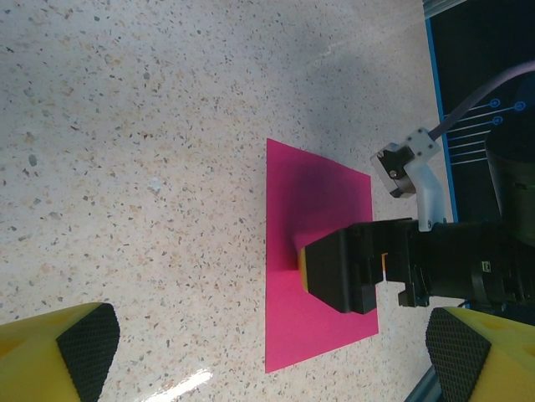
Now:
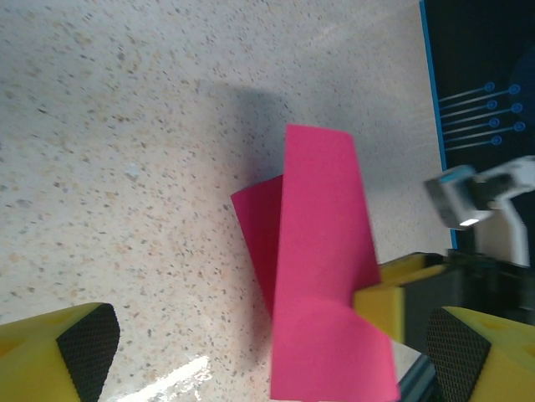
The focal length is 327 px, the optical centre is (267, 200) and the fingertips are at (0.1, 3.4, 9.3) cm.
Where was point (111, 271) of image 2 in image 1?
[134, 282]
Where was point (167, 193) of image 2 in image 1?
[187, 206]
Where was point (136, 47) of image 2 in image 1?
[160, 67]
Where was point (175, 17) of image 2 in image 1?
[197, 38]
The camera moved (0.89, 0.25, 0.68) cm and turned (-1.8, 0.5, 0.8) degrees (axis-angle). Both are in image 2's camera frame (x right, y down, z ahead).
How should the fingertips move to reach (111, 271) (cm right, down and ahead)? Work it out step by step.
In image 1: (134, 282)
Lens distortion: small
Without the rotation = (134, 282) rotated by (1.8, -0.5, -0.8) degrees = (133, 273)
Disparity in x = 133 − 111 = 22 px
Pixels from centre = 133 − 267 = -134 px
Depth = (focal length × move right − pixels from centre × move ahead) / disparity = (327 × 0.89 − (-134) × 0.68) / 22 = (291.03 − (-91.12)) / 22 = 382.15 / 22 = 17.4 cm
Right of the camera = (x − centre x) × depth / focal length = (111 − 267) × 17.4 / 327 = -8.3 cm
Down from the camera = (y − centre y) × depth / focal length = (271 − 200) × 17.4 / 327 = 3.8 cm
From the fingertips = (right, down, depth) − fingertips = (-8.3, 3.8, 17.4) − (0.1, 3.4, 9.3) = (-8.4, 0.4, 8.1) cm
Between the fingers? no
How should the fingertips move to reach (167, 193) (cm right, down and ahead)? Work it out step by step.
In image 1: (187, 206)
Lens distortion: small
Without the rotation = (187, 206) rotated by (1.8, -0.5, -0.8) degrees = (184, 197)
Disparity in x = 184 − 167 = 17 px
Pixels from centre = 184 − 267 = -83 px
Depth = (focal length × move right − pixels from centre × move ahead) / disparity = (327 × 0.89 − (-83) × 0.68) / 17 = (291.03 − (-56.44)) / 17 = 347.47 / 17 = 20.4 cm
Right of the camera = (x − centre x) × depth / focal length = (167 − 267) × 20.4 / 327 = -6.2 cm
Down from the camera = (y − centre y) × depth / focal length = (193 − 200) × 20.4 / 327 = -0.4 cm
From the fingertips = (right, down, depth) − fingertips = (-6.2, -0.4, 20.4) − (0.1, 3.4, 9.3) = (-6.3, -3.8, 11.1) cm
Between the fingers? no
